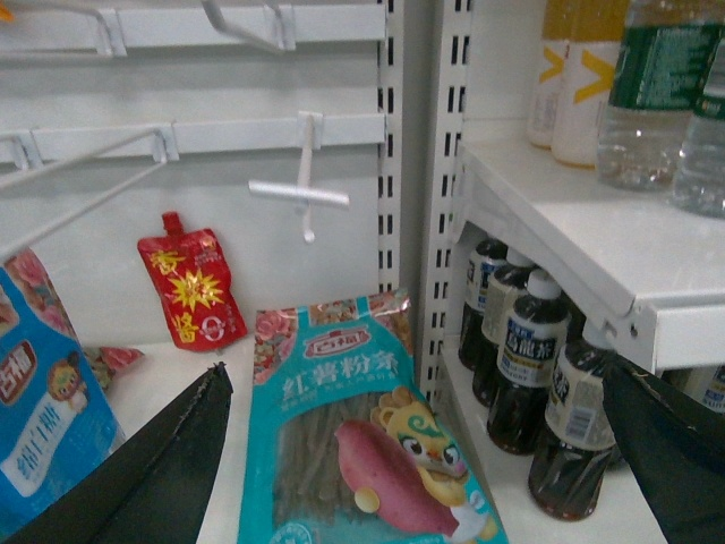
**To reach the snack bag @ (354, 461), how far do I go left or right, up or down, forward or back in cm?**
2 centimeters to the left / 24 centimeters down / 17 centimeters forward

